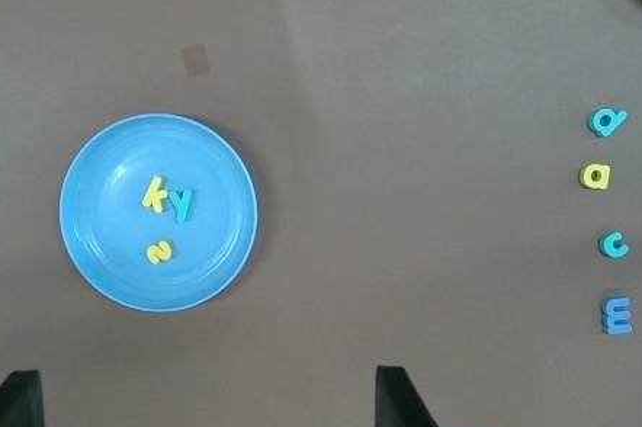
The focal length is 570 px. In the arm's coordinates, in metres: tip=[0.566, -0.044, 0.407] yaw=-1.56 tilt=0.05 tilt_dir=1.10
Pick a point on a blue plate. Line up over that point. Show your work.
Blue plate: at (112, 231)
Spot straight below the gripper: (256, 204)
Error right in the picture ≈ -0.149 m
Error up in the picture ≈ -0.028 m
Picture right, in the arm's axes = (cos(yaw), sin(yaw)) = (cos(-1.56), sin(-1.56)) = (0.011, -1.000)
Picture up, in the arm's axes = (-sin(yaw), cos(yaw)) = (1.000, 0.011)
Move = error right · picture right + error up · picture up = -0.149 · (0.011, -1.000) + (-0.028) · (1.000, 0.011) = (-0.030, 0.149) m
Goal = tip + move = (0.566, -0.044) + (-0.030, 0.149) = (0.536, 0.105) m
Length of the move = √((-0.030)² + 0.149²) = 0.152 m
Already lined up (within 0.02 m)? 0.152 ≥ 0.02, so no
